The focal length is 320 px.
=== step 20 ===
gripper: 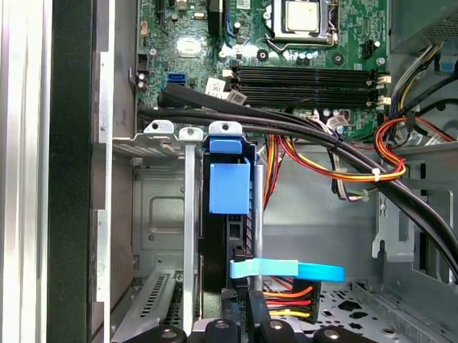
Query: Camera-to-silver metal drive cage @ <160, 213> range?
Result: 31.6 centimetres
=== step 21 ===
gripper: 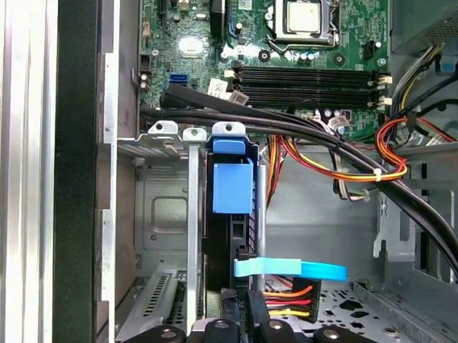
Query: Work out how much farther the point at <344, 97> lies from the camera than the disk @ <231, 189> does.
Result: 14.6 centimetres
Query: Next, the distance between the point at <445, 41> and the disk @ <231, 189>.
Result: 28.0 centimetres
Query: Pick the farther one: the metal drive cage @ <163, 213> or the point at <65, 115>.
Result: the metal drive cage @ <163, 213>
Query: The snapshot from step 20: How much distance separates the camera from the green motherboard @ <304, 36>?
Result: 31.2 centimetres
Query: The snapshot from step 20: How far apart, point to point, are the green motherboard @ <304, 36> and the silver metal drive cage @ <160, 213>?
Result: 22.4 centimetres
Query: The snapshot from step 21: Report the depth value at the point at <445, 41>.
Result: 30.4 centimetres
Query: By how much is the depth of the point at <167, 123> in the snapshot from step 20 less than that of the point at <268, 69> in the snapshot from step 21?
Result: 14.4 centimetres
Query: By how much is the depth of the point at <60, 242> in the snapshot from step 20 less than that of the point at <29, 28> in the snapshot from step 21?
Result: 17.3 centimetres
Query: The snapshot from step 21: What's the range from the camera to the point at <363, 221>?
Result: 33.5 centimetres
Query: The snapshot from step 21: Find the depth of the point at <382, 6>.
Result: 32.7 centimetres
